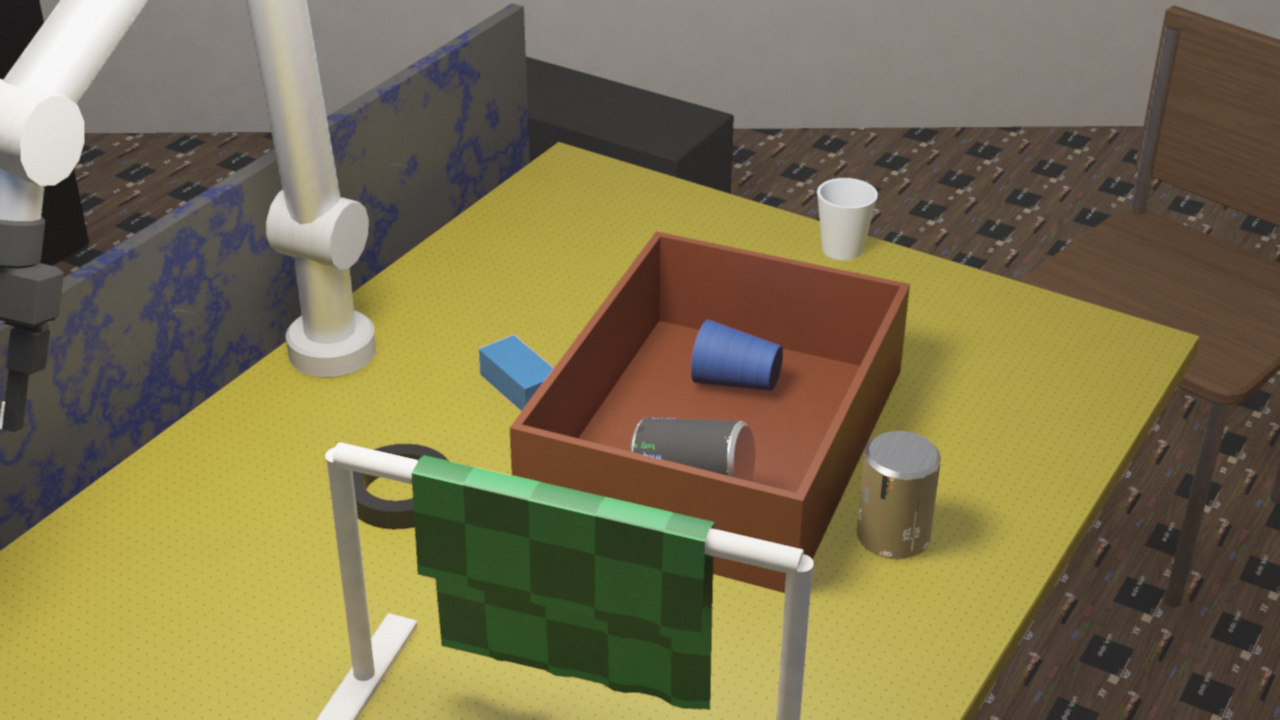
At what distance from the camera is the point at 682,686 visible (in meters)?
1.498

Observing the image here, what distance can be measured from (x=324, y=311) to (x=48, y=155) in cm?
54.8

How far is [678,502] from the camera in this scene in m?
1.701

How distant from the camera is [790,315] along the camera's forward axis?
2.018 metres

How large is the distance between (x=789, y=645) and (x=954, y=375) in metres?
0.693

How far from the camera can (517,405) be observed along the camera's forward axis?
1954 mm

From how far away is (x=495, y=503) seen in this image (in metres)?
1.413

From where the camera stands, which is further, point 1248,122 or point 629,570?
point 1248,122

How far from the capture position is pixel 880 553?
1751 millimetres

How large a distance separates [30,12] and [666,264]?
6.928ft

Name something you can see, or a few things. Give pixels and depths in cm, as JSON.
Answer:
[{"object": "block", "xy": [513, 369], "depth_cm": 195.3}]

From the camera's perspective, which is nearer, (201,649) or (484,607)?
(484,607)

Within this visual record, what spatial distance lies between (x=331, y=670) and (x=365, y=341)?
0.485m

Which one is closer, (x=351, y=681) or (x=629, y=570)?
(x=629, y=570)

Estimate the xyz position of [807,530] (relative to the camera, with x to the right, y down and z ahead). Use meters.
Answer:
(0.161, 0.164, 1.695)

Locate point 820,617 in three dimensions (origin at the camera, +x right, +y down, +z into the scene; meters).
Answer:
(0.172, 0.246, 1.687)

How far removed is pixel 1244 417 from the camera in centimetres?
346.3

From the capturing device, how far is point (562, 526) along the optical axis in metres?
1.402
